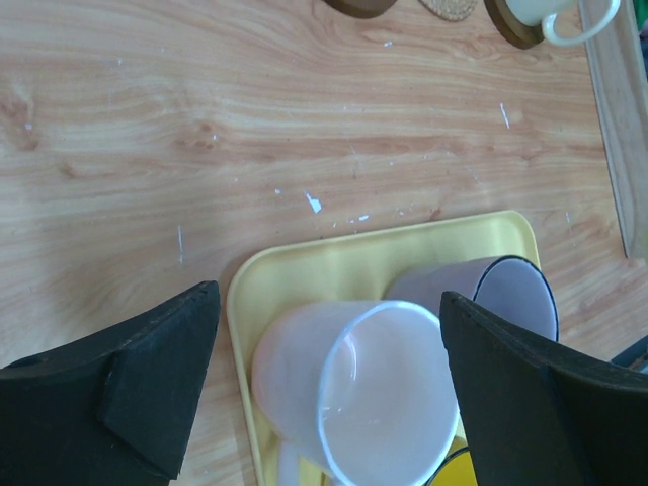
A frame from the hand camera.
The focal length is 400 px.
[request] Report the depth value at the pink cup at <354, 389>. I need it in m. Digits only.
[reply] 0.254
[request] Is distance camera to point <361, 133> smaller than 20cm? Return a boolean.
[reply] false
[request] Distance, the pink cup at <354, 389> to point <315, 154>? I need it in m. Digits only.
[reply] 0.161
